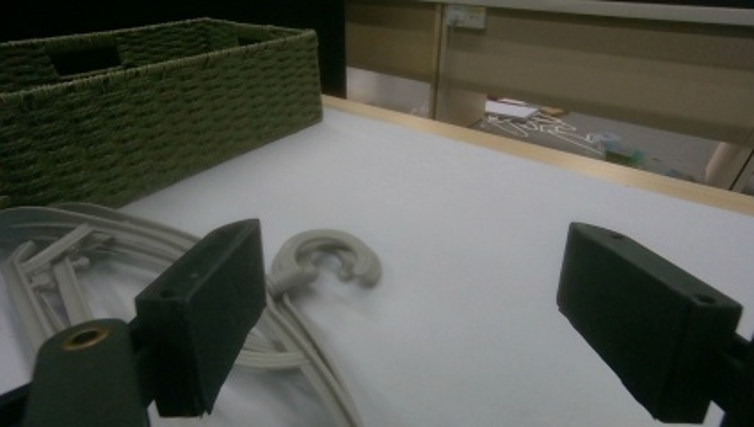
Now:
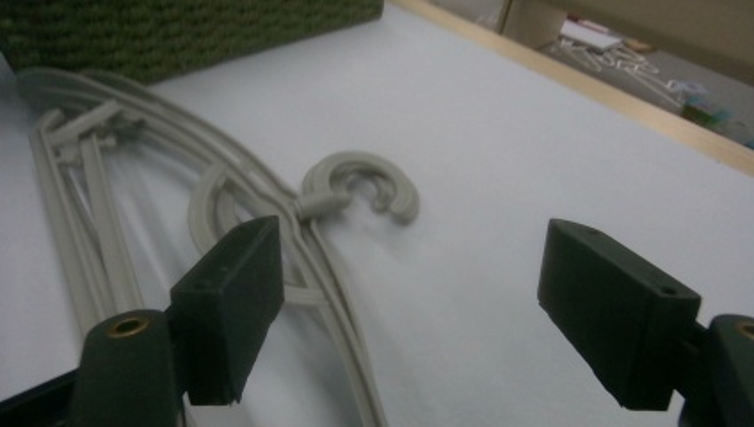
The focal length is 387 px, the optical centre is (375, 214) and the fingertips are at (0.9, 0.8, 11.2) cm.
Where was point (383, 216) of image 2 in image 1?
[349, 283]
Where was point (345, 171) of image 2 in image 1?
[309, 249]
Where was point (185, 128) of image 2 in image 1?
[155, 236]
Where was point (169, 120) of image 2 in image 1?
[140, 231]
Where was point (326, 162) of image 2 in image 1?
[290, 242]
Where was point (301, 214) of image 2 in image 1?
[273, 290]
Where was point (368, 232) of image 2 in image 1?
[339, 299]
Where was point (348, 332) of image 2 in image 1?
[333, 385]
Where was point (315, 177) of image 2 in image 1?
[282, 256]
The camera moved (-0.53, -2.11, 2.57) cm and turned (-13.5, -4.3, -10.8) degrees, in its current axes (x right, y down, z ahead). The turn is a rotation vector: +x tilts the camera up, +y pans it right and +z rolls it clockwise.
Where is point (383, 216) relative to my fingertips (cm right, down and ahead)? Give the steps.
In image 1: (349, 283)
Lens distortion: small
With the camera's turn undone = (349, 283) rotated by (13.5, 4.3, 10.8) degrees = (374, 188)
Parallax in y = 188 - 216 = -28 px
Pixels from centre = 188 - 214 = -26 px
Depth = (focal length * move down - pixels from centre * move ahead) / parallax = (387 * (-2.11) - (-26) * 2.57) / (-28) = (-816.57 - (-66.82)) / (-28) = -749.75 / (-28) = 26.8 cm
Right of the camera = (x - centre x) * depth / focal length = (383 - 375) * 26.8 / 387 = 0.6 cm
Down from the camera = (y - centre y) * depth / focal length = (216 - 214) * 26.8 / 387 = 0.1 cm
From the fingertips = (right, down, depth) - fingertips = (0.6, 0.1, 26.8) - (0.9, 0.8, 11.2) = (-0.3, -0.7, 15.6) cm
Is that point where the fingertips would close? no
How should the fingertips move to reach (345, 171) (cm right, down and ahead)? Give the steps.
In image 1: (309, 249)
Lens distortion: small
With the camera's turn undone = (309, 249) rotated by (13.5, 4.3, 10.8) degrees = (341, 148)
Parallax in y = 148 - 171 = -23 px
Pixels from centre = 148 - 214 = -66 px
Depth = (focal length * move down - pixels from centre * move ahead) / parallax = (387 * (-2.11) - (-66) * 2.57) / (-23) = (-816.57 - (-169.62)) / (-23) = -646.95 / (-23) = 28.1 cm
Right of the camera = (x - centre x) * depth / focal length = (345 - 375) * 28.1 / 387 = -2.2 cm
Down from the camera = (y - centre y) * depth / focal length = (171 - 214) * 28.1 / 387 = -3.1 cm
From the fingertips = (right, down, depth) - fingertips = (-2.2, -3.1, 28.1) - (0.9, 0.8, 11.2) = (-3.1, -3.9, 16.9) cm
Is that point where the fingertips would close? no
